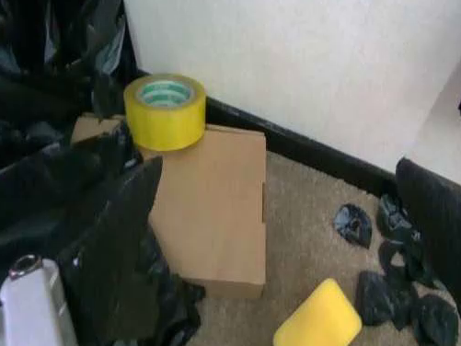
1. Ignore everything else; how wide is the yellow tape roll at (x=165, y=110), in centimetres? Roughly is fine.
About 11 cm.
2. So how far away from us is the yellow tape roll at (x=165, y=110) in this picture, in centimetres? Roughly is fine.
About 41 cm.
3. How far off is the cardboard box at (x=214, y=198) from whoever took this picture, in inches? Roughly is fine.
About 17 in.
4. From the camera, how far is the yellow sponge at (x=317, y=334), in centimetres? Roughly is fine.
About 40 cm.
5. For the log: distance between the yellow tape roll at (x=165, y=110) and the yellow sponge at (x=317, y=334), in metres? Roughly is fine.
About 0.31 m.
